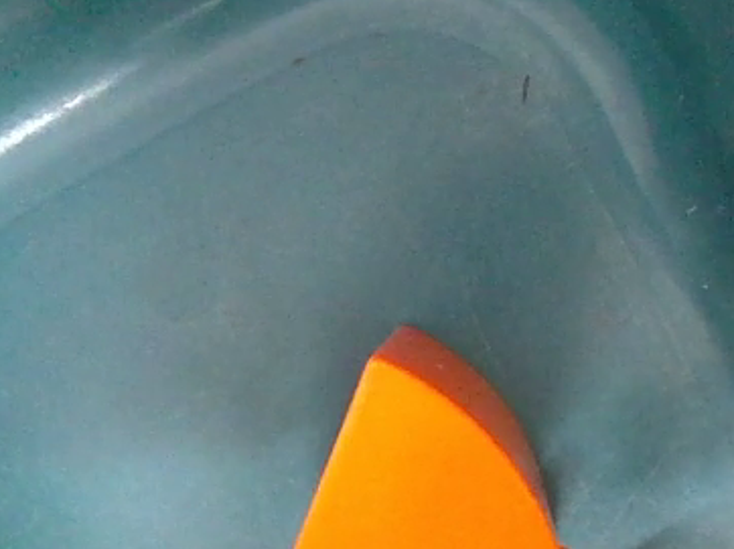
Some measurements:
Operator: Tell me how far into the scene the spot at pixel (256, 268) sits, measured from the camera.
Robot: Roughly 11.2 centimetres
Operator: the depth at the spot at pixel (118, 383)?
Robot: Roughly 11.6 centimetres
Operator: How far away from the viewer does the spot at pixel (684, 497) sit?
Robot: Roughly 10.6 centimetres
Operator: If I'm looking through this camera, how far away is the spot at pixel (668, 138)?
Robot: Roughly 10.0 centimetres
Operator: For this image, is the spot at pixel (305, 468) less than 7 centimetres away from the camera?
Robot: No
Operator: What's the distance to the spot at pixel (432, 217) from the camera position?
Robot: Roughly 10.8 centimetres
